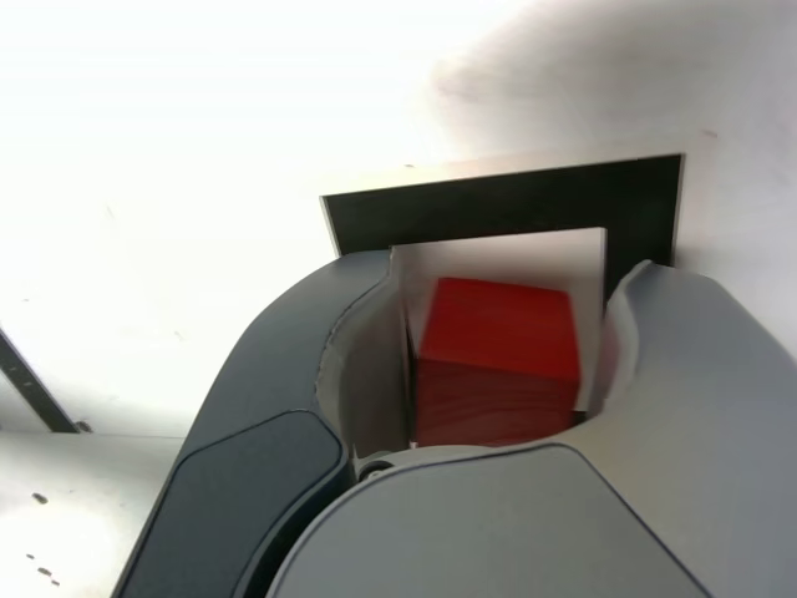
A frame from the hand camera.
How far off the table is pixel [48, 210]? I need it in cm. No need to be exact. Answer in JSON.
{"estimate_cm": 0}
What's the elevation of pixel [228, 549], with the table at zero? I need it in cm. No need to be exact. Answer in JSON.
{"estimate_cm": 10}
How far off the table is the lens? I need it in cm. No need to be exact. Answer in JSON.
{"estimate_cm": 13}
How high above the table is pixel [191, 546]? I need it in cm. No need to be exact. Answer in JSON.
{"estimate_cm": 10}
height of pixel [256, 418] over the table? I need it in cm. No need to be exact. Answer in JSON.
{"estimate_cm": 8}
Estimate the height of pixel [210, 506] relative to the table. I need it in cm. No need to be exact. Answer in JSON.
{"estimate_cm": 10}
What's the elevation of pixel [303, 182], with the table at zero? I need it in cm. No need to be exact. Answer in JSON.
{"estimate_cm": 0}
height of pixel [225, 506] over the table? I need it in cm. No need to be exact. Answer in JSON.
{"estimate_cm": 10}
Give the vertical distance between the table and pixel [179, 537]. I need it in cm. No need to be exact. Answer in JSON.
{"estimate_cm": 10}
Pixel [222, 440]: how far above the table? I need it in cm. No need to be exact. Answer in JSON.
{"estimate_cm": 9}
